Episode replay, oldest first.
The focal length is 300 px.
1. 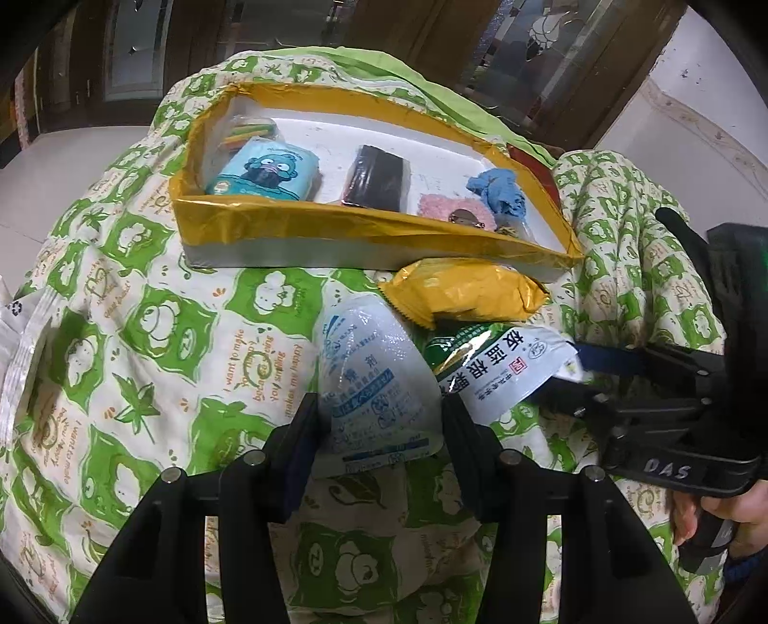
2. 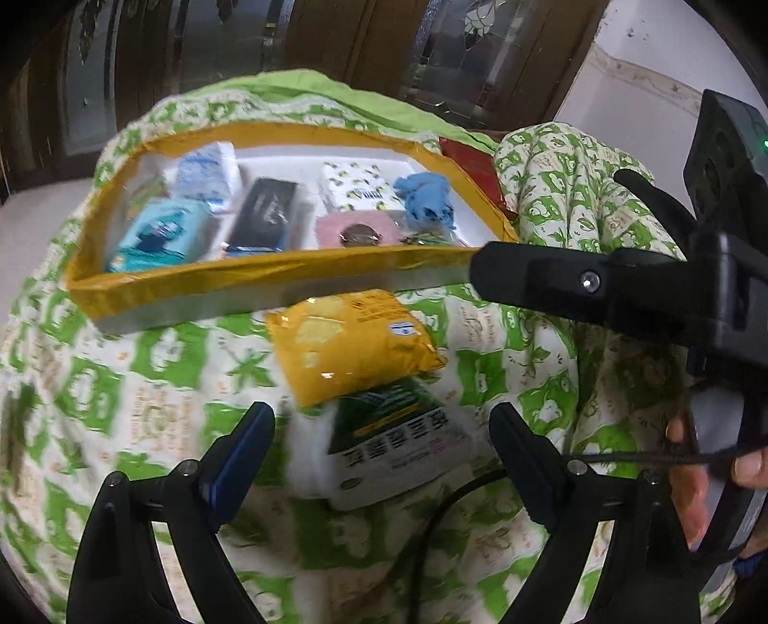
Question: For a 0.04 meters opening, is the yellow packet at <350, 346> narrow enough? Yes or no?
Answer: no

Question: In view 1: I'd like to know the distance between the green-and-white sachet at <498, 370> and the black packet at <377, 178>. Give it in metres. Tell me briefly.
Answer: Straight line: 0.136 meters.

